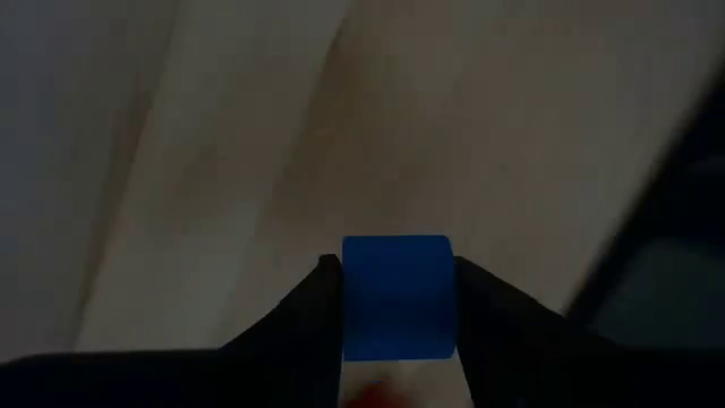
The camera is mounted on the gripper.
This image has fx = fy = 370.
depth from camera for the surface at column 377, row 257
Use millimeters.
Answer: 92 mm, roughly.
I want to know how far the surface at column 597, row 43 is from the camera. Use millimeters.
Answer: Looks like 141 mm.
The surface at column 2, row 257 vs the surface at column 623, row 144: is the first one farther from the camera?
Answer: no
